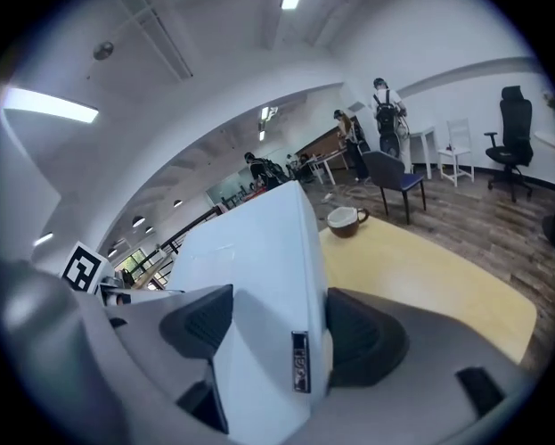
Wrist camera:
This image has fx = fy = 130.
[request] Answer this for the image: the surface at column 395, row 278 closer to the camera than the surface at column 363, row 123? (yes/no)
[reply] yes
[request] In terms of depth, which comes first from the camera: the surface at column 379, row 231 or the surface at column 387, row 294?
[reply] That would be the surface at column 387, row 294.
[request] i need the depth for the surface at column 216, row 210
[reply] I'd estimate 2.32m.
[request] Give me the range from the camera to the surface at column 188, row 126.
[reply] Approximately 1.77m.
